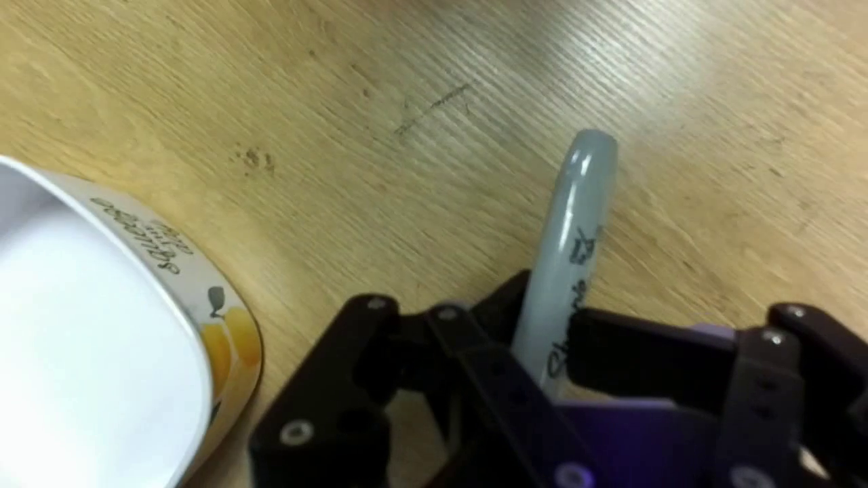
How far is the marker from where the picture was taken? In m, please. approx. 0.14 m
